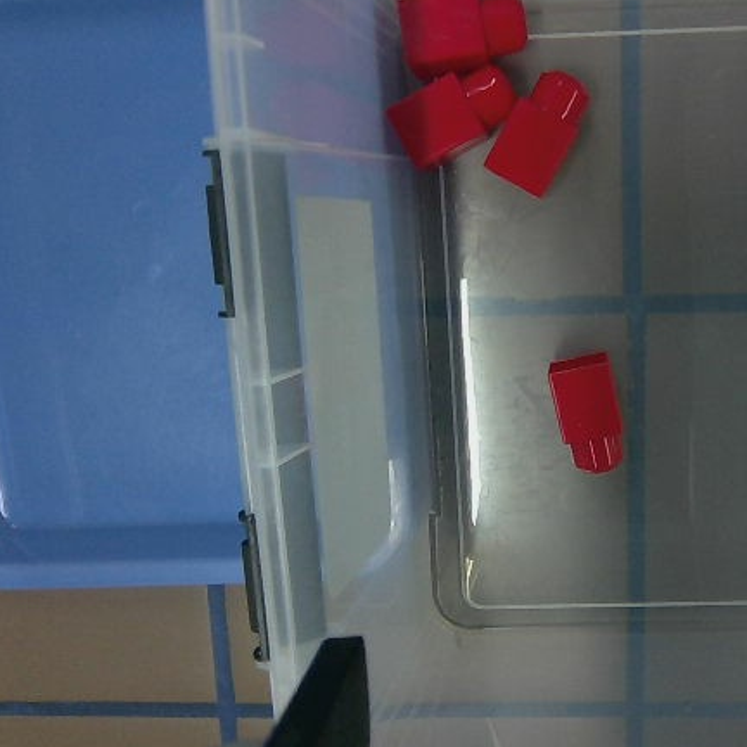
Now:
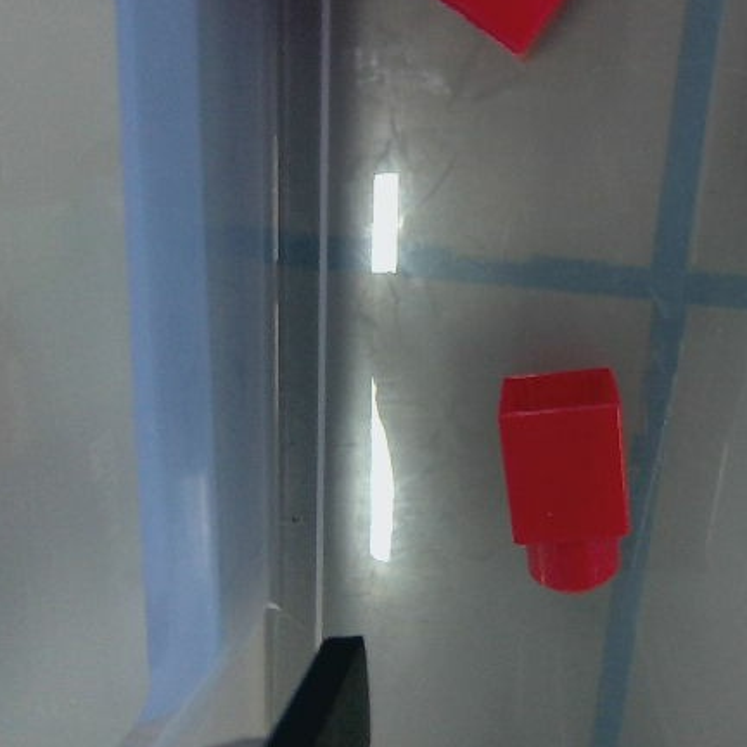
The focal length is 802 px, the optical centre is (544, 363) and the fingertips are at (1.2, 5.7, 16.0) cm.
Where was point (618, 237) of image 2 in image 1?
[603, 281]
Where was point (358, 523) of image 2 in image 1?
[479, 455]
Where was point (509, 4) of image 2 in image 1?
[533, 179]
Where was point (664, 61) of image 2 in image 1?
[615, 188]
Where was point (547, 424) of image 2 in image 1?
[573, 375]
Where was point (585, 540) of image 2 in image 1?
[601, 438]
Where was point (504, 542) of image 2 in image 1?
[559, 456]
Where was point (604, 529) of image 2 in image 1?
[610, 430]
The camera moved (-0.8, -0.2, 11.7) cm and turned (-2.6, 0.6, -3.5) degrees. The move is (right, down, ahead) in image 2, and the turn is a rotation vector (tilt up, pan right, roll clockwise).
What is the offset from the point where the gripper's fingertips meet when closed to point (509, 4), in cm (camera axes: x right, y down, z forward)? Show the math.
Match in image 1: (533, 179)
Lens distortion: small
Without the rotation = (533, 179) rotated by (2.6, -0.6, 3.5) degrees = (537, 140)
Parallax in y = 140 - 4 = 136 px
Pixels from centre = 140 - 363 = -223 px
Depth = (focal length * move down - pixels from centre * move ahead) / parallax = (802 * (-0.2) - (-223) * 11.7) / 136 = (-160.4 - (-2609.1)) / 136 = 2448.7 / 136 = 18.0 cm
Right of the camera = (x - centre x) * depth / focal length = (509 - 544) * 18.0 / 802 = -0.8 cm
Down from the camera = (y - centre y) * depth / focal length = (4 - 363) * 18.0 / 802 = -8.1 cm
From the fingertips = (right, down, depth) - fingertips = (-0.8, -8.1, 18.0) - (1.2, 5.7, 16.0) = (-2.0, -13.8, 2.0) cm
Between the fingers? no
